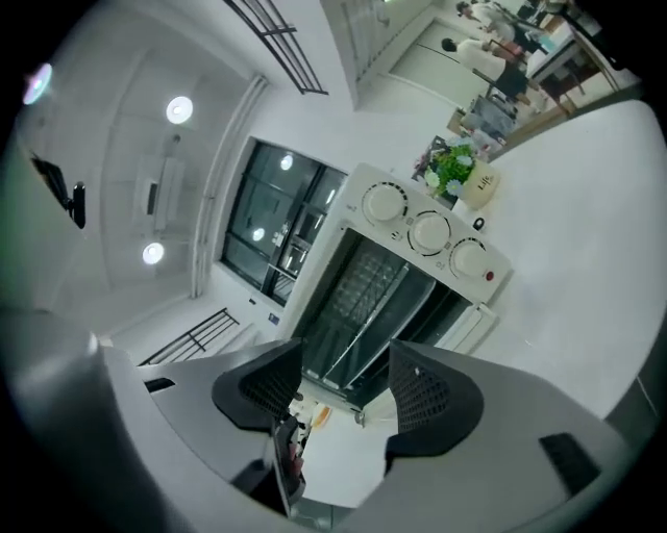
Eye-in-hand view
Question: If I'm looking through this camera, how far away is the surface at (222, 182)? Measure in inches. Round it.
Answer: 121 in.

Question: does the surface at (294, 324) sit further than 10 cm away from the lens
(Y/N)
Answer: Y.

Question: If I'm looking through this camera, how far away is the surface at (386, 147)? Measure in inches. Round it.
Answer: 89 in.

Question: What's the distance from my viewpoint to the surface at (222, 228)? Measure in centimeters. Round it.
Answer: 354 cm.

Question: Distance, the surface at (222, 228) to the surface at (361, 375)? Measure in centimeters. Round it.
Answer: 473 cm.

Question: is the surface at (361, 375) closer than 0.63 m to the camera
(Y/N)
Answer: Y.

